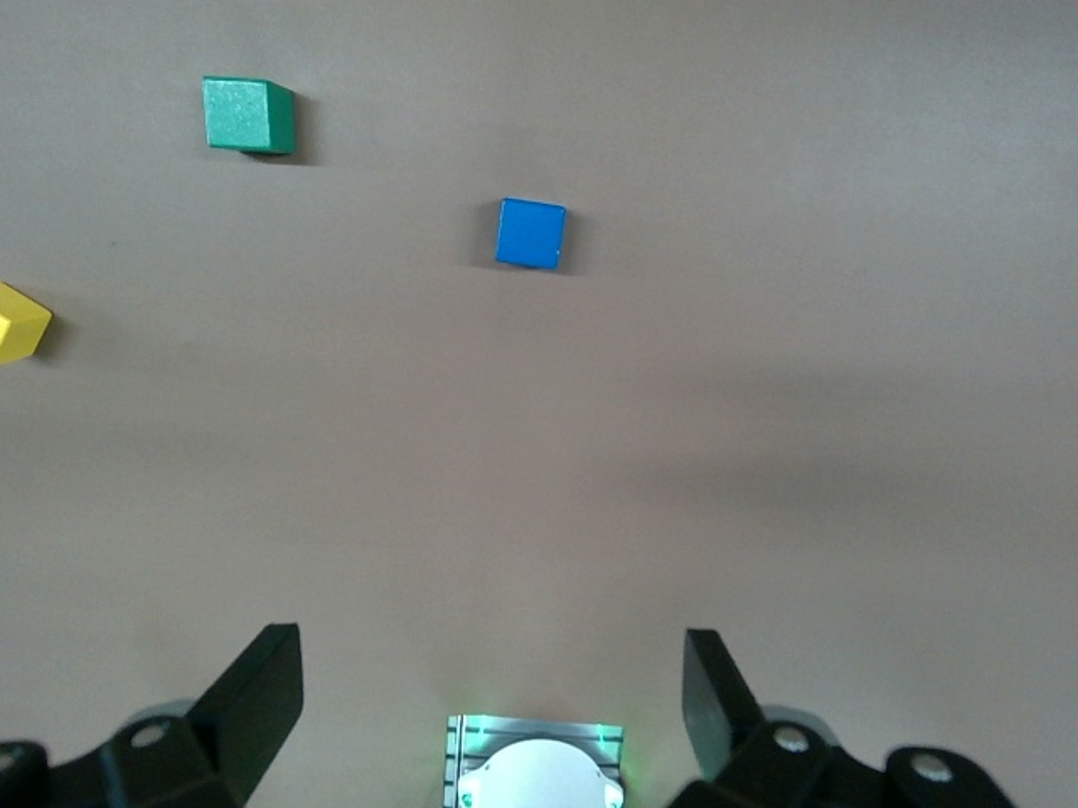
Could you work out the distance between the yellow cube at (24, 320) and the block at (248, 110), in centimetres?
27.2 centimetres
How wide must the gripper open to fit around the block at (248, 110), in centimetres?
6.2 centimetres
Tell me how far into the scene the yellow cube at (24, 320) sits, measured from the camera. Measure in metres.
0.546 metres
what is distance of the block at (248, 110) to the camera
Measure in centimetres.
48.1 centimetres
